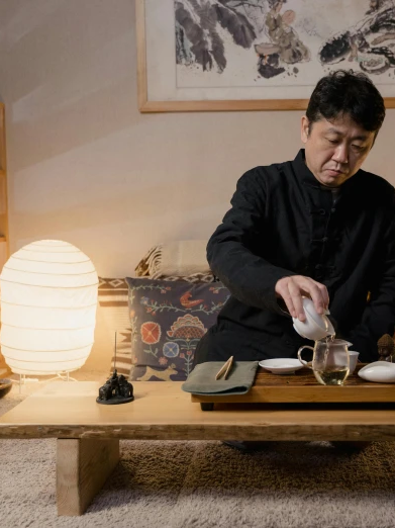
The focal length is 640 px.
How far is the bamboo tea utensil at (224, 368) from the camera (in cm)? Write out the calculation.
Opposite edges: (233, 356), (217, 380)
True size ~ 7.2 cm
Size in pixels = sqrt((233 - 217)**2 + (380 - 356)**2) = 29 px
Depth = focal length * true size / size in pixels = 640 * 7.2 / 29 = 158.9 cm
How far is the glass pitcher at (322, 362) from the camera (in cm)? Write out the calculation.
Opposite edges: (297, 358), (349, 358)
True size ~ 12.1 cm
Size in pixels = 349 - 297 = 52 px
Depth = focal length * true size / size in pixels = 640 * 12.1 / 52 = 148.9 cm
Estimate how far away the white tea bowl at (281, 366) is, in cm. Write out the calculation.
Opposite edges: (259, 366), (304, 366)
True size ~ 11.6 cm
Size in pixels = 304 - 259 = 45 px
Depth = focal length * true size / size in pixels = 640 * 11.6 / 45 = 165.0 cm
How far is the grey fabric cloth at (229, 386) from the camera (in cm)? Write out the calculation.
Opposite edges: (186, 378), (255, 378)
True size ~ 16.4 cm
Size in pixels = 255 - 186 = 69 px
Depth = focal length * true size / size in pixels = 640 * 16.4 / 69 = 152.1 cm
